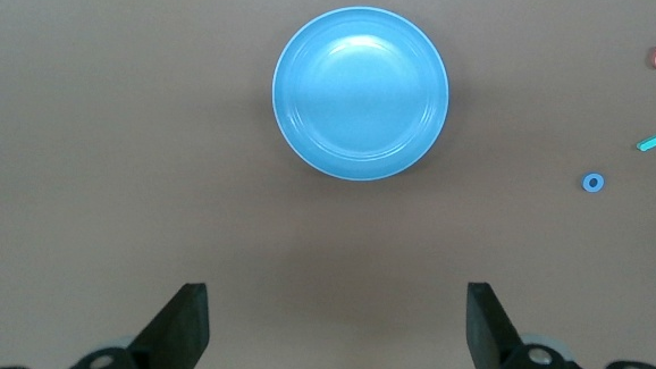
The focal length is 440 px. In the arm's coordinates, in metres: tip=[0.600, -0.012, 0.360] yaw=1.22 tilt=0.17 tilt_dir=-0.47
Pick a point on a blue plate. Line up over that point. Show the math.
Blue plate: pixel (360, 93)
Where the gripper would land: (363, 99)
Gap right in the image ≈ -0.005 m
Gap up in the image ≈ 0.007 m
Image right, in the arm's axes = (cos(yaw), sin(yaw)) = (cos(1.22), sin(1.22)) = (0.344, 0.939)
Image up, in the arm's axes = (-sin(yaw), cos(yaw)) = (-0.939, 0.344)
Move = gap right · image right + gap up · image up = -0.005 · (0.344, 0.939) + 0.007 · (-0.939, 0.344) = (-0.008, -0.002) m
Target = tip + move = (0.600, -0.012) + (-0.008, -0.002) = (0.592, -0.014) m
Length of the move = √((-0.008)² + (-0.002)²) = 0.008 m
Lined up before moving (within 0.02 m)? 0.008 < 0.02, so yes
